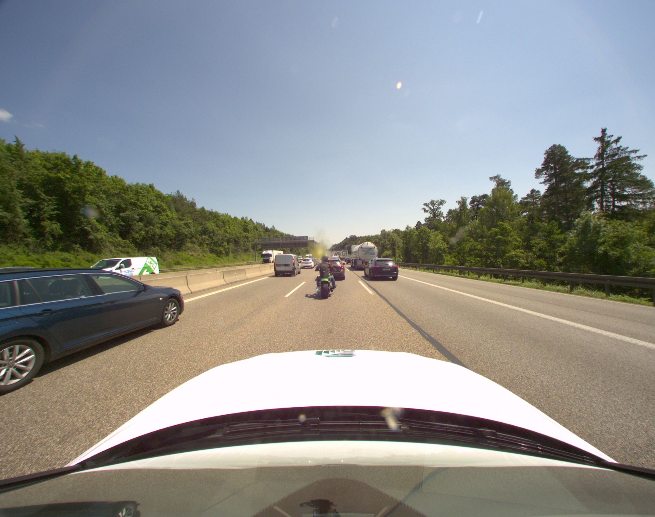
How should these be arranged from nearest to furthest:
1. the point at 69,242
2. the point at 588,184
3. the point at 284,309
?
the point at 284,309 → the point at 69,242 → the point at 588,184

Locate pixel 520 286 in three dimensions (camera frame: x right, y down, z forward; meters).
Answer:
(9.10, 1.40, 11.86)

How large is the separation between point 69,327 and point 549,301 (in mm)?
11674

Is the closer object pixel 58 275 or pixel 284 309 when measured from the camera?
pixel 58 275

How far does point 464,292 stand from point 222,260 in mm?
70096

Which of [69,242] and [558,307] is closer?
[558,307]

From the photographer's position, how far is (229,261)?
72.7m

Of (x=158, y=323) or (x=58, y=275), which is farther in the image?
(x=158, y=323)

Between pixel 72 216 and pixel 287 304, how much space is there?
4237 centimetres

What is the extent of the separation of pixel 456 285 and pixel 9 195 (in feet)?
149

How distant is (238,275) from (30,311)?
44.8ft

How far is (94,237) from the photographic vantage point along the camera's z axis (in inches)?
1407

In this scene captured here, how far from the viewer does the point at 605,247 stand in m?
28.7

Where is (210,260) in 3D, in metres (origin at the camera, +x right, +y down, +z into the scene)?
(-31.67, 0.84, 64.00)

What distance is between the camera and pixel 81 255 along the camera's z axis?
3368 centimetres

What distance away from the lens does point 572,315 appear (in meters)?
6.09

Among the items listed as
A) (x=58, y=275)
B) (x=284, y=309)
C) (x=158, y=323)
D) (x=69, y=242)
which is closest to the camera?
(x=58, y=275)

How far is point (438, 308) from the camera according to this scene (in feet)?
23.4

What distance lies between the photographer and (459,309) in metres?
6.98

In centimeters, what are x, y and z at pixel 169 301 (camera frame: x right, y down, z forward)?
(-371, 101, 561)

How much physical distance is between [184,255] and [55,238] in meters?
21.9

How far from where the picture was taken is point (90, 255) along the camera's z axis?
34516 mm

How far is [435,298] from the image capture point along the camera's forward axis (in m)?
8.82
